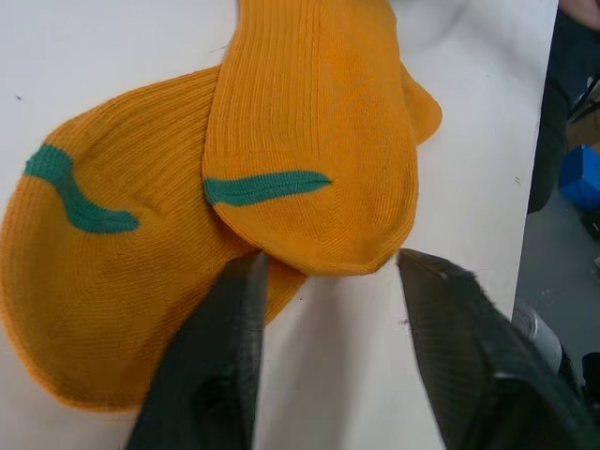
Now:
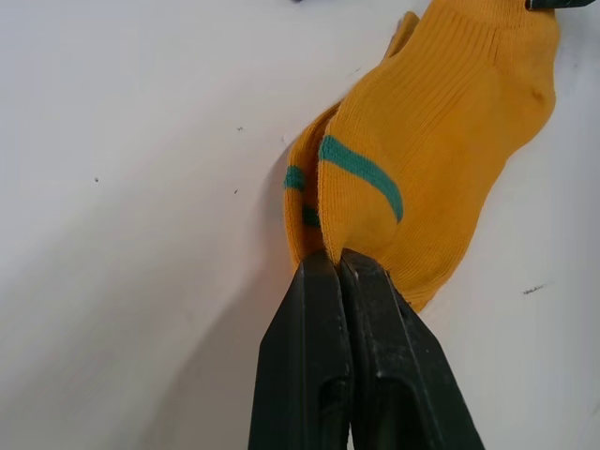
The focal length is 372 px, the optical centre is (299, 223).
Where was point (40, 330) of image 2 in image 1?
out of view
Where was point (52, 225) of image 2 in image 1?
out of view
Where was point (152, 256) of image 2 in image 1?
out of view
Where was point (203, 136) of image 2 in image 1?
out of view
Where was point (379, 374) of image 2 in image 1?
on the gripper
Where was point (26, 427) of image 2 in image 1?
out of view
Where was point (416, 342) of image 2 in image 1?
on the gripper
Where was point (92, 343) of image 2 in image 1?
out of view
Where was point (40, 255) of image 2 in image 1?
out of view
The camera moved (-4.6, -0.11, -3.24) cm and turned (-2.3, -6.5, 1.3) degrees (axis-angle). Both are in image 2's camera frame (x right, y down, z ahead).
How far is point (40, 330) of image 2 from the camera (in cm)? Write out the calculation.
Same point in image 1: out of view, so can't triangulate
Depth ≈ 9.4 cm
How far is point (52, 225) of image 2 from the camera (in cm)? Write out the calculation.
Same point in image 1: out of view, so can't triangulate
Depth ≈ 10.5 cm
